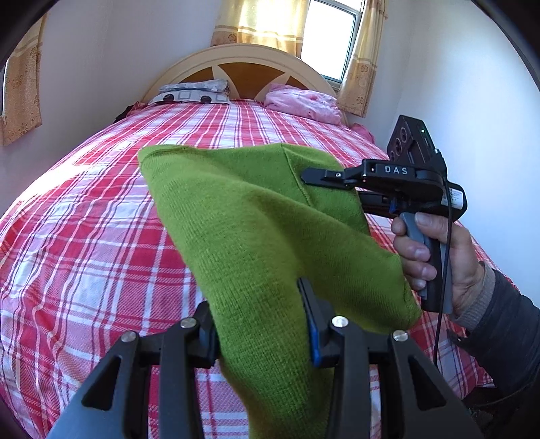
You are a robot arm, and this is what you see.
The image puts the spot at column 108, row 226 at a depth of ten inches.
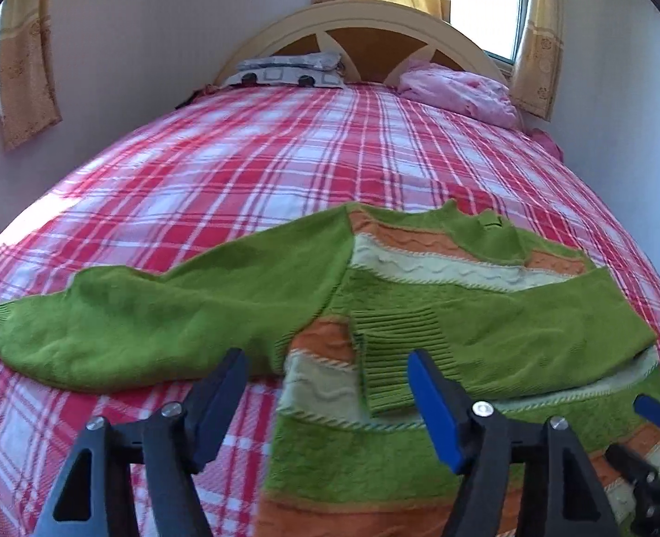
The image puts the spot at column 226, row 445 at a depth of five inches.
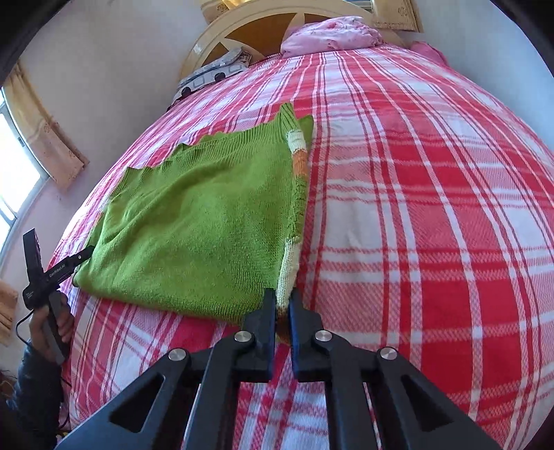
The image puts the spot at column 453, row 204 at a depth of five inches.
